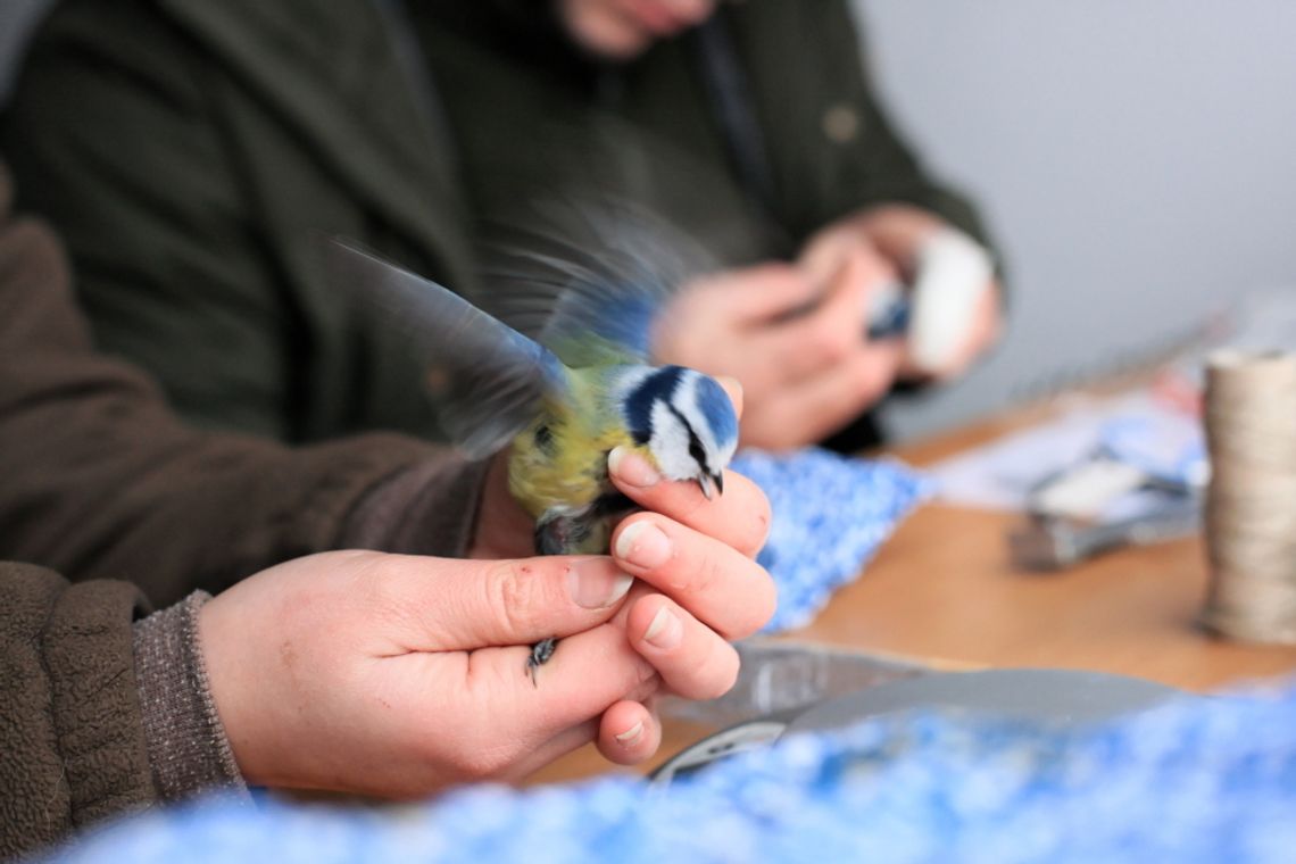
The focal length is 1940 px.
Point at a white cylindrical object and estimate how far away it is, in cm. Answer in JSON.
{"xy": [945, 297], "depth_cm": 83.9}
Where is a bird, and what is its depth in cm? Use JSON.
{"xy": [558, 364], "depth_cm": 42.1}
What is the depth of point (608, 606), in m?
0.427
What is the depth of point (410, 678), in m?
0.426
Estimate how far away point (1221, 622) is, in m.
0.554
